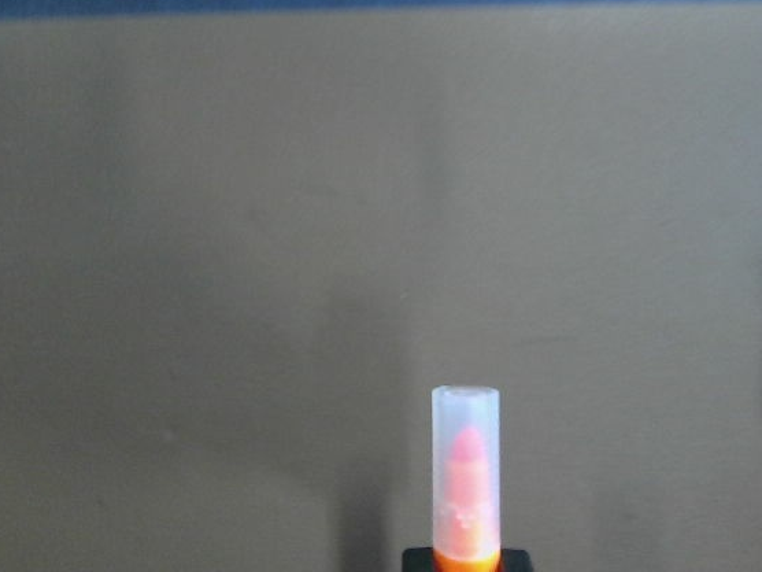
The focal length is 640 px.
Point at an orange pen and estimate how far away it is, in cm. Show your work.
Pixel: (466, 520)
Edge pixels: (434, 479), (498, 478)
Apparent size = √((498 − 434)² + (479 − 478)²) = 64 px
True size ≈ 1.5 cm
Distance = focal length × true size ÷ apparent size = 640 × 1.5 ÷ 64 = 15.0 cm
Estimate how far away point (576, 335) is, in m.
0.205
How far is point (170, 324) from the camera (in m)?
0.199
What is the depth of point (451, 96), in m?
0.209
